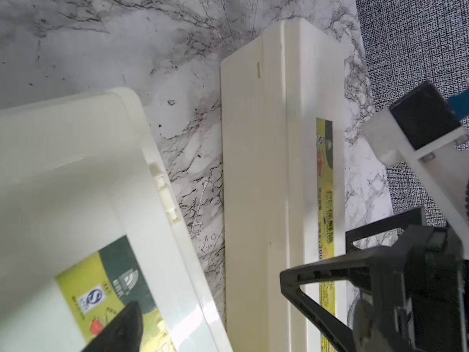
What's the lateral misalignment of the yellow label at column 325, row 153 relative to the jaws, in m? right 0.070 m
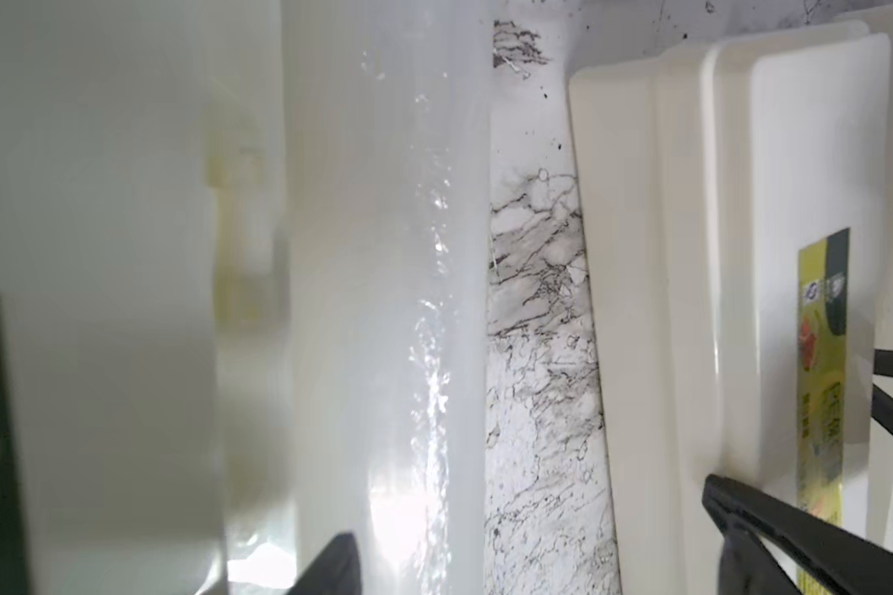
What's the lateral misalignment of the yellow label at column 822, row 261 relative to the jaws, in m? right 0.098 m
